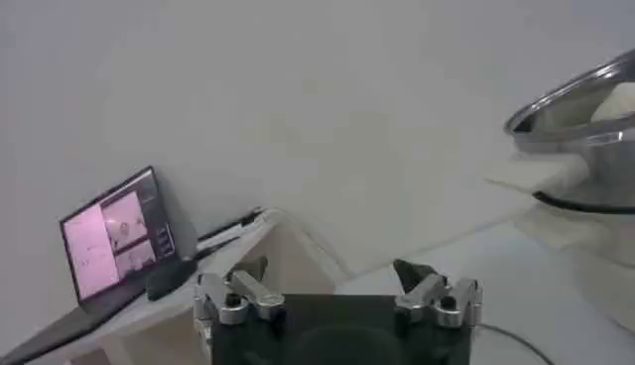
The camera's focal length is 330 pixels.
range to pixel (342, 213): 71 cm
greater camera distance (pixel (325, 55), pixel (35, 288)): pixel (35, 288)
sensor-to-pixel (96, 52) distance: 82 cm
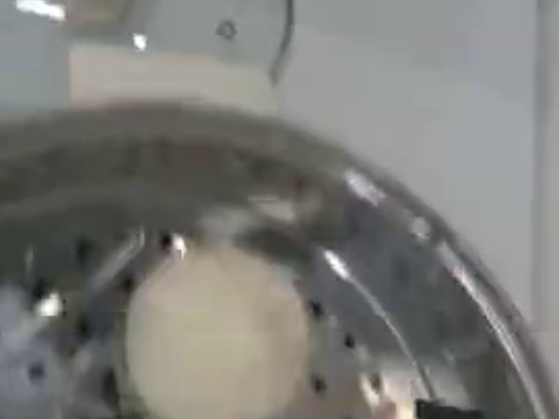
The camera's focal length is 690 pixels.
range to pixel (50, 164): 23 cm
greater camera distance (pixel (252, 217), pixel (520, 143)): pixel (520, 143)
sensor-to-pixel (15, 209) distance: 25 cm
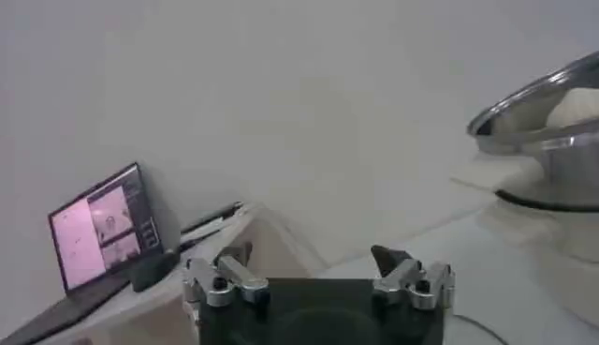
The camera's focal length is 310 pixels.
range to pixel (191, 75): 75 cm
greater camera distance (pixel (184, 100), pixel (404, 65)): pixel (184, 100)
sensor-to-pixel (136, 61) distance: 78 cm
